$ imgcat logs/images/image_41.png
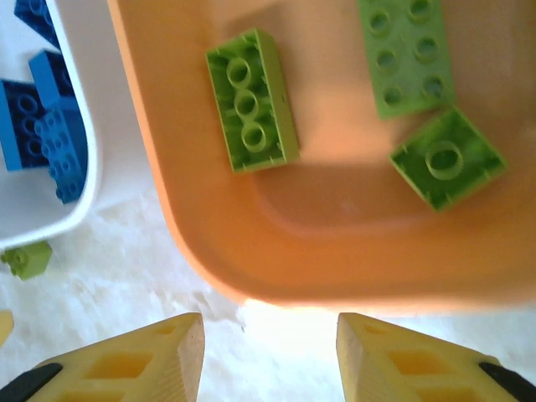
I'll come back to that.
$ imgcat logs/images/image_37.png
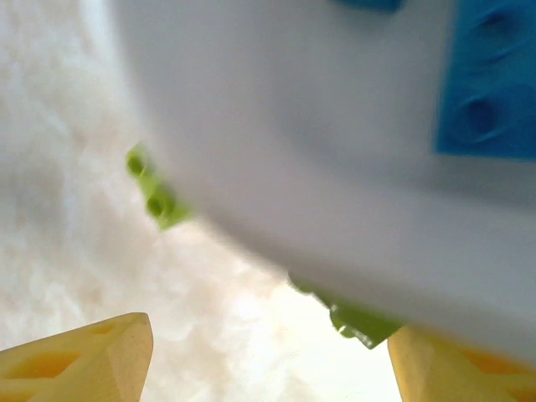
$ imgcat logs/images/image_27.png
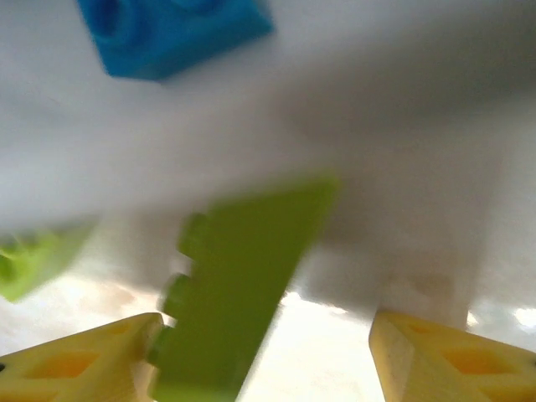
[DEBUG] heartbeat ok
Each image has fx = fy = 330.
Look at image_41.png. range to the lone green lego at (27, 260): 10.9 in
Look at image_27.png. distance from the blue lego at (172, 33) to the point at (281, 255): 1.9 in
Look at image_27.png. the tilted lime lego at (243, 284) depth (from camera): 2.9 in
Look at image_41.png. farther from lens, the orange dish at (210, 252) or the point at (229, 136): the point at (229, 136)
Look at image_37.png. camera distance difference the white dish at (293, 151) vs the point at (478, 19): 1.6 in
